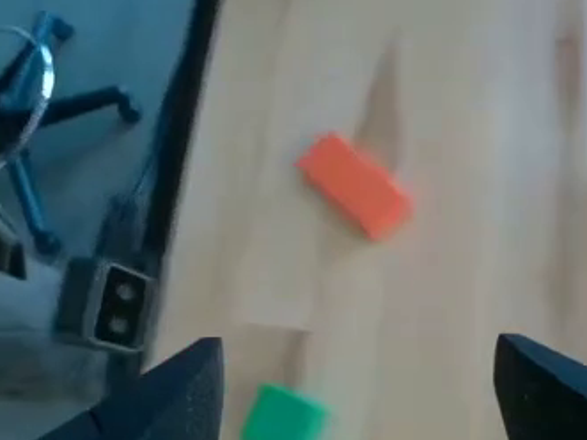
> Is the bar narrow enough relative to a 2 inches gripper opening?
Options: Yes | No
Yes
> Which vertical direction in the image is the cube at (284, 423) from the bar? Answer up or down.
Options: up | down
down
